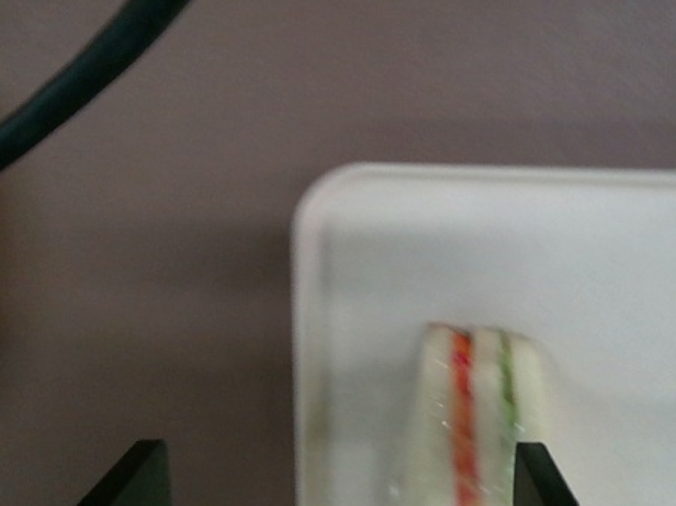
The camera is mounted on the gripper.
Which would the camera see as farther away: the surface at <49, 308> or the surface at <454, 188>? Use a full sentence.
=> Of the pair the surface at <49, 308> and the surface at <454, 188>, the one farther out is the surface at <49, 308>.
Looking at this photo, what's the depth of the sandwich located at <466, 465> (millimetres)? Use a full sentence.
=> The estimated depth of the sandwich located at <466, 465> from the camera is 220 millimetres.
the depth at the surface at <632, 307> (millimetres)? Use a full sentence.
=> The surface at <632, 307> appears at a camera distance of 239 millimetres.
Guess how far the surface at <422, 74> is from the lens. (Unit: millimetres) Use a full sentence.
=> The distance from the camera to the surface at <422, 74> is 247 millimetres.
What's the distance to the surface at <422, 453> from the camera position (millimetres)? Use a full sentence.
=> The camera is separated from the surface at <422, 453> by 234 millimetres.
